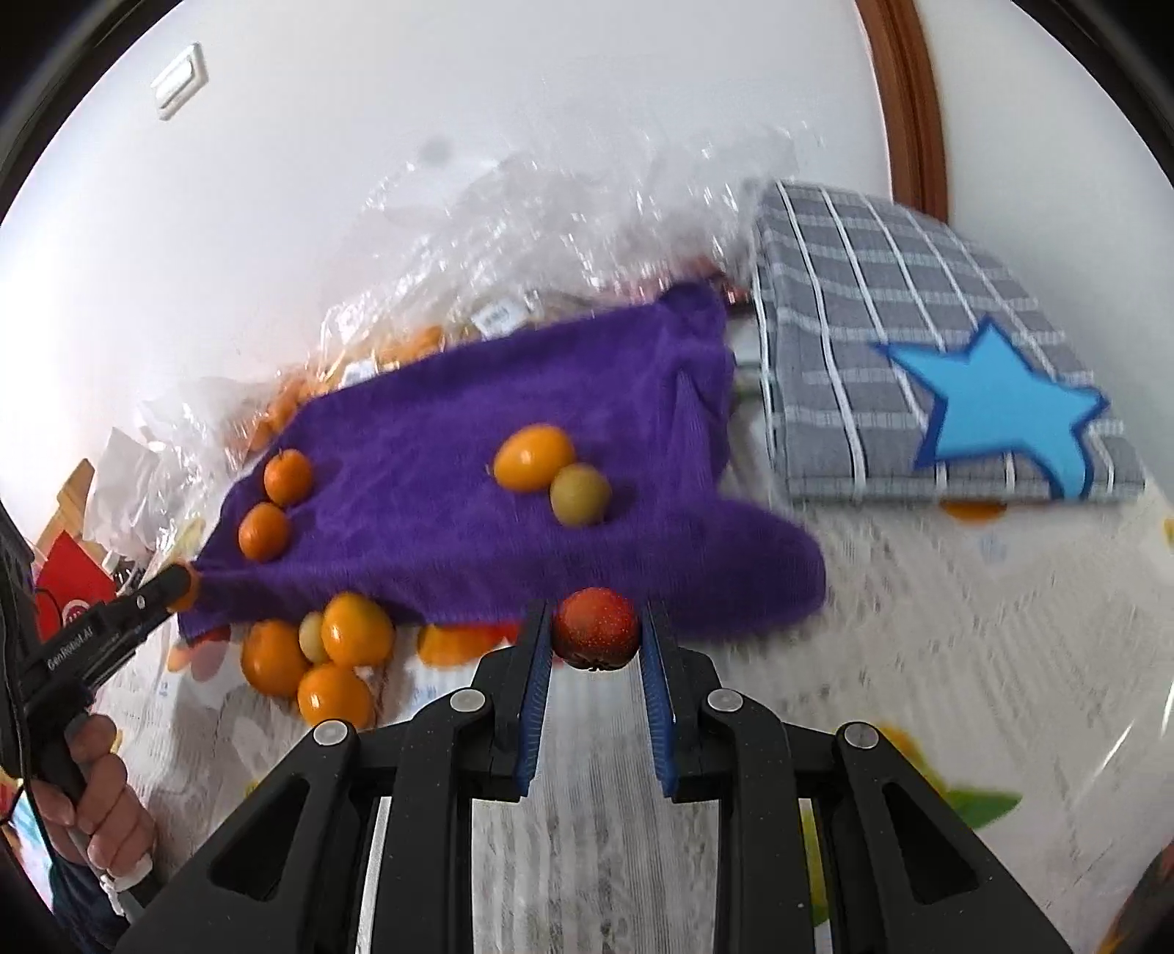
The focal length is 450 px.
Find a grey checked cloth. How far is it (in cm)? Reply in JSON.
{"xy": [850, 273], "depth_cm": 25.2}
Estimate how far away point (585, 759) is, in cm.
13.4
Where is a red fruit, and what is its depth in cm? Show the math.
Position in the image: (596, 627)
Edges: (595, 588), (595, 668)
Size in pixels = 668 - 588 = 80 px
Physical size: about 2.1 cm
Distance = focal length * physical size / size in pixels = 450 * 2.1 / 80 = 11.8 cm
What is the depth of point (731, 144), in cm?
24.8
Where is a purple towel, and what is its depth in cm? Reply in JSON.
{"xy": [405, 518], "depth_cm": 24.3}
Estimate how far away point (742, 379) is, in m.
0.263
